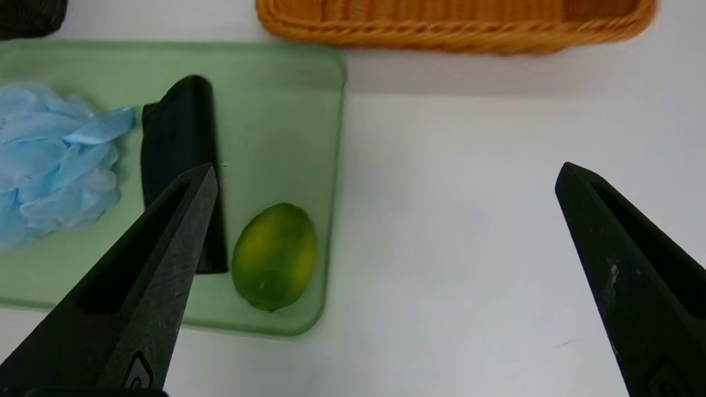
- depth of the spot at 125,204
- 42.2 cm
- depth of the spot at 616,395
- 34.9 cm
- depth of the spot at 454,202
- 39.3 cm
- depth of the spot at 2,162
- 33.1 cm
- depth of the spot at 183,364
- 38.7 cm
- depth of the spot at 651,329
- 7.8 cm
